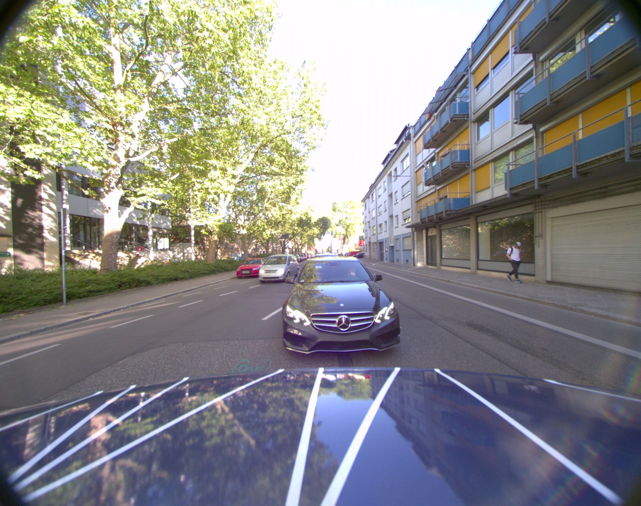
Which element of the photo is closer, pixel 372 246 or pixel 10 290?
pixel 10 290

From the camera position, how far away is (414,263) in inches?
852

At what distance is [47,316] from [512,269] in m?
16.8

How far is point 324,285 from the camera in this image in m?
5.51

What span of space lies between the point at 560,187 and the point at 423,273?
9.50 metres

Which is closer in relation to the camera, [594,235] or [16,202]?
[594,235]

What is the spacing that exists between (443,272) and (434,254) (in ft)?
8.20

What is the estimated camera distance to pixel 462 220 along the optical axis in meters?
14.2

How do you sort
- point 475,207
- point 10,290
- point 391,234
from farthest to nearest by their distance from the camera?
1. point 391,234
2. point 475,207
3. point 10,290

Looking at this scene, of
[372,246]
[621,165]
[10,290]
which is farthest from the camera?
[372,246]

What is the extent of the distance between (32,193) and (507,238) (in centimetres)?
3078

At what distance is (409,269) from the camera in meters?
19.1

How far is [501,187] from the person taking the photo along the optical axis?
11.1 metres

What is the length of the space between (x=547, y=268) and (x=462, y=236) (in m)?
8.37

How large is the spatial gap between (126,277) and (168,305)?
360 centimetres

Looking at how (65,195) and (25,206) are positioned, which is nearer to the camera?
(25,206)

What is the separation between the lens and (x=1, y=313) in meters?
6.18

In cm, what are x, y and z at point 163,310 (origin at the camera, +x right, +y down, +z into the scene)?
(-536, 185, 762)

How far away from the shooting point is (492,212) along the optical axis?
11.5m

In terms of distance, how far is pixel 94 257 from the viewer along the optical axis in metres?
16.2

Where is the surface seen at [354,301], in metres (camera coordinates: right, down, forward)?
(0.53, 0.76, 3.68)

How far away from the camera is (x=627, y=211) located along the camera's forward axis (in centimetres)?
652

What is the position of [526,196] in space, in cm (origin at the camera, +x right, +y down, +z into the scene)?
(779, -225, 855)
